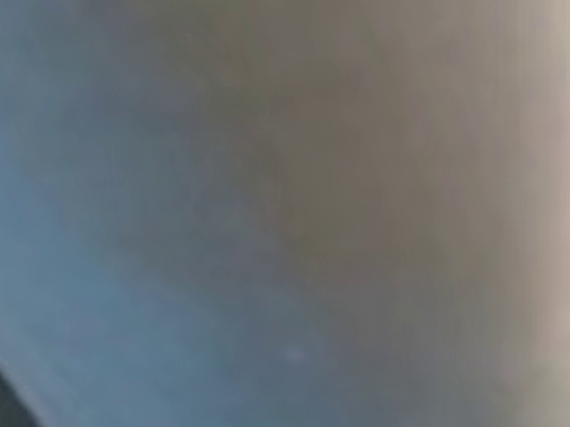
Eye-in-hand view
Give me the range from the camera to the white leg at pixel column 212, row 102. Use centimetres.
4.8 cm

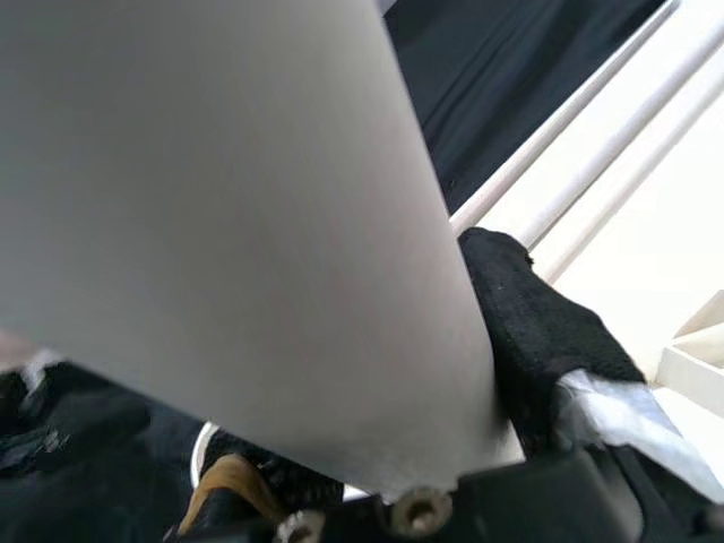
Give me the range from the camera to the leg at pixel column 225, row 205. Use centimetres.
4.6 cm

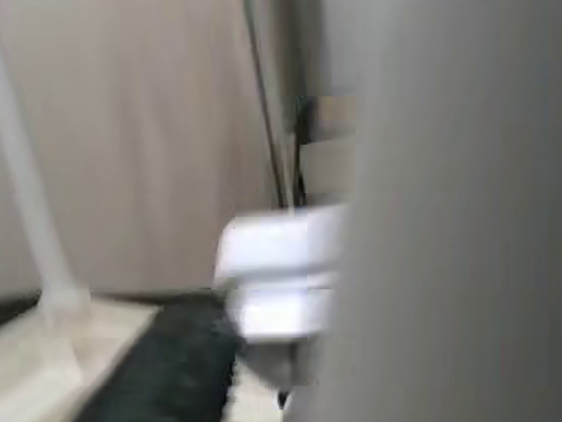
Give me the range from the camera to the surface at column 228, row 347. Use centimetres.
8.6 cm

